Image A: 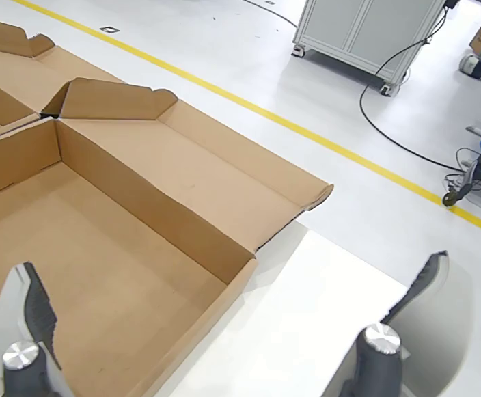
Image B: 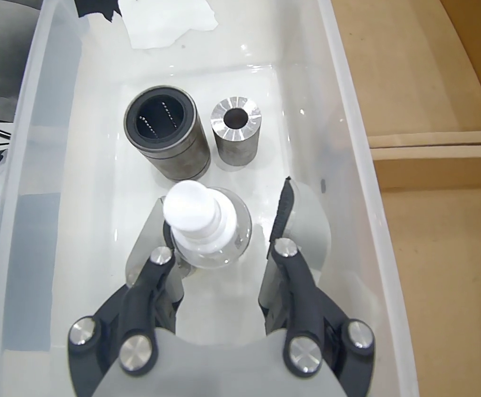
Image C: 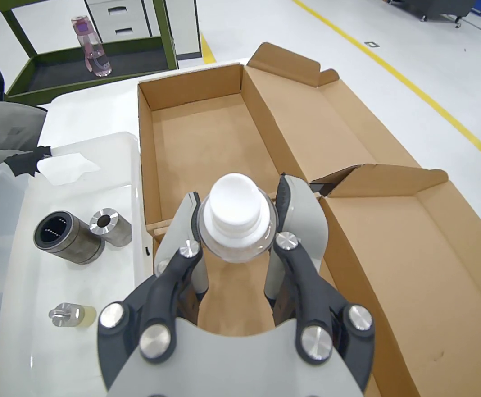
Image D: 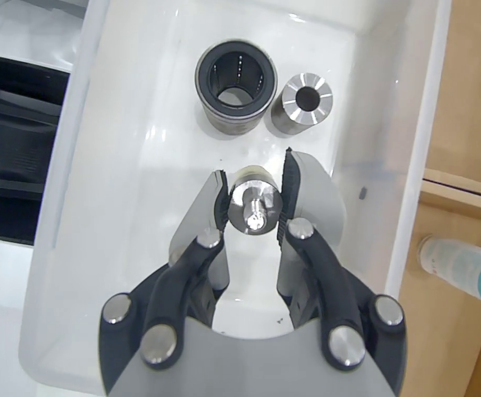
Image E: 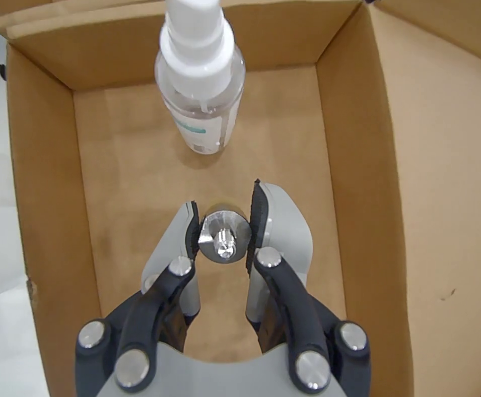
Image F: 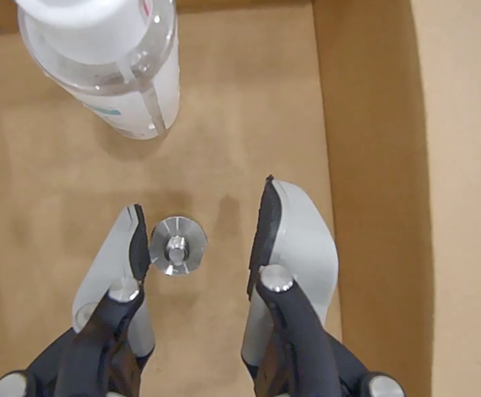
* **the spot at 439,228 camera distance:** 0.4 feet.
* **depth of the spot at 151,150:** 0.6 feet.
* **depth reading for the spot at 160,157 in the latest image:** 0.6 feet.
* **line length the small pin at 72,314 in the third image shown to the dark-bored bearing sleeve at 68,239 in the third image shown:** 0.3 feet.
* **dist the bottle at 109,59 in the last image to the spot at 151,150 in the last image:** 0.3 feet.
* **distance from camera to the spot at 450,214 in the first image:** 5.9 feet.
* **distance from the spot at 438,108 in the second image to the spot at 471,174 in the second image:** 0.3 feet.
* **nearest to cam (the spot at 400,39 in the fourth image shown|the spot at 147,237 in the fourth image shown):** The spot at 400,39 in the fourth image shown.
